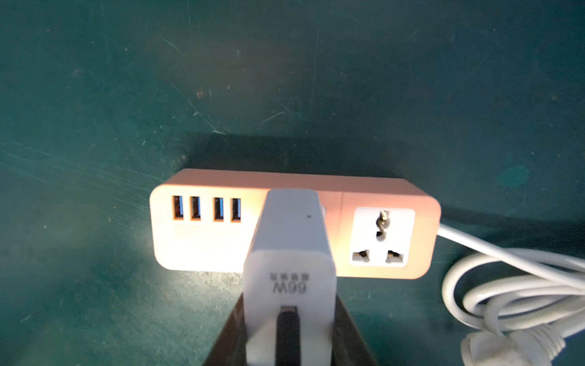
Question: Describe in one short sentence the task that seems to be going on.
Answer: The gripper seems to be plugging a charger into a power strip.

Question: Tell me if the point at (401, 55) is nearer to the camera than 80 millimeters. (yes/no)
Answer: no

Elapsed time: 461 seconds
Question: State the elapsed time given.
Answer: 461 seconds

Question: nearer the camera? the point at (491, 337) or the orange power strip at (381, 193)
Answer: the orange power strip at (381, 193)

Question: Need depth of the spot at (289, 254) from the camera.
Answer: ~65 millimeters

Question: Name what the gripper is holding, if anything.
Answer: A white charger

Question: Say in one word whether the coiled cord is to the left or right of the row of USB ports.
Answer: Right

Question: Compute the depth of the point at (204, 41) in camera coordinates.
Answer: ~129 millimeters

